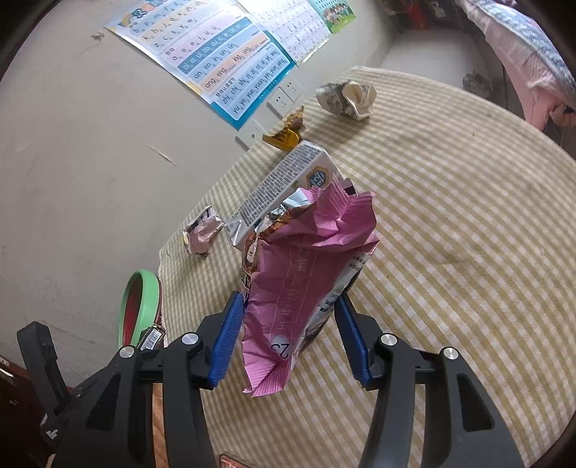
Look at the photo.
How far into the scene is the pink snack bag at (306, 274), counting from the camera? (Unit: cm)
Maybe 10.6 cm.
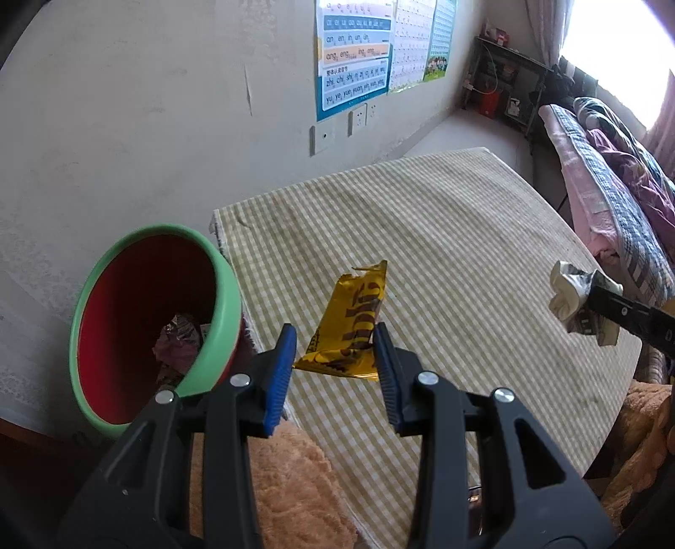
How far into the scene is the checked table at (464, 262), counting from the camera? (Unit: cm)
Maybe 27.7 cm.
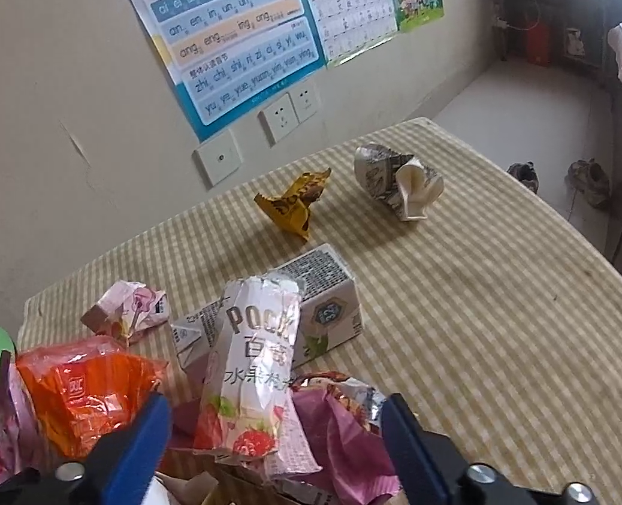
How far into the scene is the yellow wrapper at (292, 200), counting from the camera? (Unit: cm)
Maybe 29.2 cm.
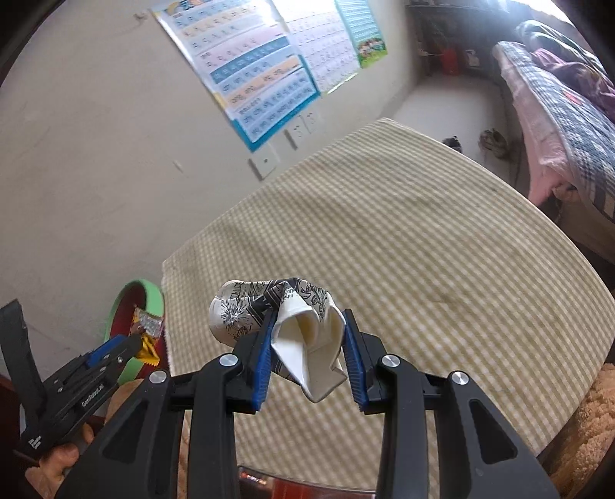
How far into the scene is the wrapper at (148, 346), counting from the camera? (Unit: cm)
Maybe 19.1 cm.
